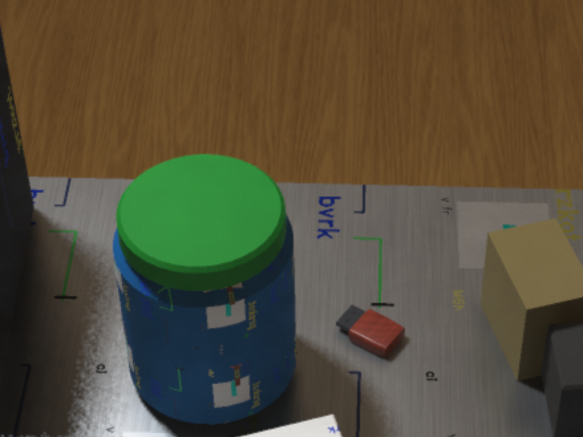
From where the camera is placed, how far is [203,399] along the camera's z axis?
0.726m

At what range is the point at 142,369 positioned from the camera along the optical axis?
732mm

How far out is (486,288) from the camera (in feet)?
2.560

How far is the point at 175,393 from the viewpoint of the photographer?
28.66 inches

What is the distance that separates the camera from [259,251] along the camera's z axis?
2.229ft

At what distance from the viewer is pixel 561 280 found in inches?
29.02

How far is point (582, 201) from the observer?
84.8cm

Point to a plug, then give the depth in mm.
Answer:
(371, 330), 776 mm

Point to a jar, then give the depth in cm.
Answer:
[206, 287], 67.8 cm
